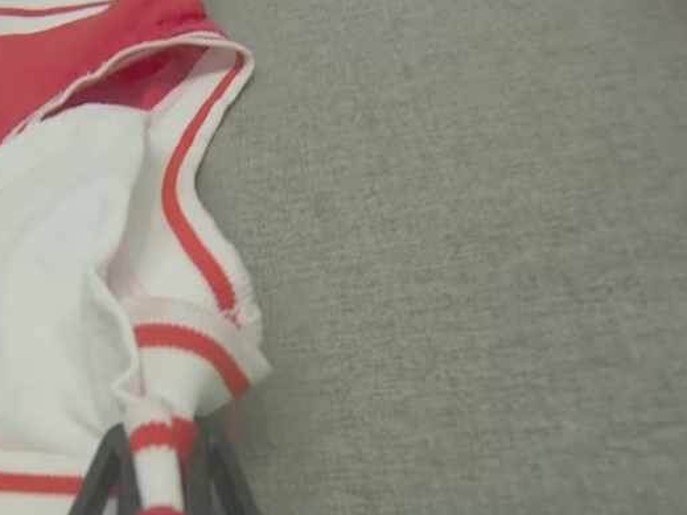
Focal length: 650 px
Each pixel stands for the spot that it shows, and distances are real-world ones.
(1) Can you estimate how far the point at (54,145) is from the point at (625,420)?
Solution: 14.2 centimeters
(2) Which is at less depth: the point at (641,279) or the point at (5,89)?
Solution: The point at (641,279)
(3) does the point at (543,490) exceed 9 centimeters in distance from the camera
Solution: Yes
(4) What is the distance between the camera and the point at (625,420)?
Solution: 12.6 centimeters
(5) Which one's further back, the point at (54,145) or the point at (608,60)?
Solution: The point at (608,60)
(6) Less than 10 centimeters from the camera: is that where the point at (28,152) is?
Solution: No
